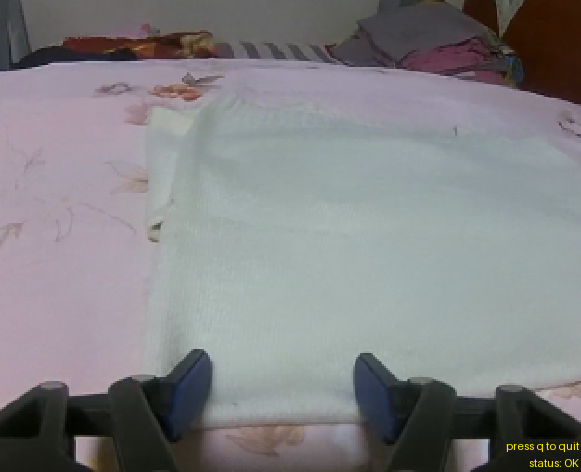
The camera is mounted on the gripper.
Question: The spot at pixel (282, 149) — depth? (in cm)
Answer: 29.5 cm.

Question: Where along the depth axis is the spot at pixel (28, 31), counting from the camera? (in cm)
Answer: 144.8 cm.

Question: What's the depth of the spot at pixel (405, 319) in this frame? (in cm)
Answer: 17.9 cm.

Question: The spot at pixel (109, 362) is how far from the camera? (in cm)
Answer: 14.4 cm.

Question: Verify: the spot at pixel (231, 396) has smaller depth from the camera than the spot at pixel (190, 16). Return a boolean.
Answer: True

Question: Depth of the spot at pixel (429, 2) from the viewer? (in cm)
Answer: 158.1 cm.

